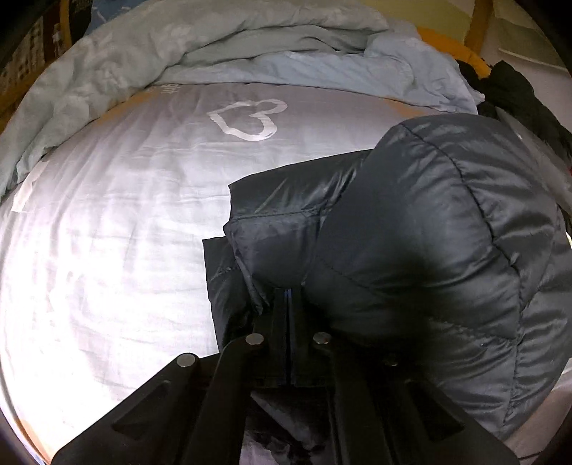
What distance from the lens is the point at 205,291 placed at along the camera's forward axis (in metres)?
0.130

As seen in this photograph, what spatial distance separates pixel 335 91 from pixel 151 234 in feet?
1.321

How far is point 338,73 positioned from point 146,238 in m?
0.436

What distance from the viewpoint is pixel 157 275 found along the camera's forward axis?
130 mm

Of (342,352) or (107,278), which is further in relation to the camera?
(107,278)

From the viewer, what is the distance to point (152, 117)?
0.258m

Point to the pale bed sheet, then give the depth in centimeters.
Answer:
(107, 250), 13.3 centimeters

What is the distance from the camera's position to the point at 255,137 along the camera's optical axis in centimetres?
23.3

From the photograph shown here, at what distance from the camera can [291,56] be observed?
33.6 cm

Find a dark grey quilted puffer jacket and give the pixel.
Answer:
(422, 229)

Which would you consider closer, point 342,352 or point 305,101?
point 342,352

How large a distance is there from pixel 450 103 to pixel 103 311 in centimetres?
78.9

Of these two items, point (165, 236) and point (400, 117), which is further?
point (400, 117)

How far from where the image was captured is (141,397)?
0.044 meters

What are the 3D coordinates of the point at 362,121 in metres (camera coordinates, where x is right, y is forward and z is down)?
(0.117, 0.282, -0.176)

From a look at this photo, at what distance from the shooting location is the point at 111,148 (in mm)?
209

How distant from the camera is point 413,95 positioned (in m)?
0.374

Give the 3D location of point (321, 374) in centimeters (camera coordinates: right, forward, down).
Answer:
(1.2, 6.1, 4.4)

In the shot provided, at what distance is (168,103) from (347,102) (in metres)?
0.313
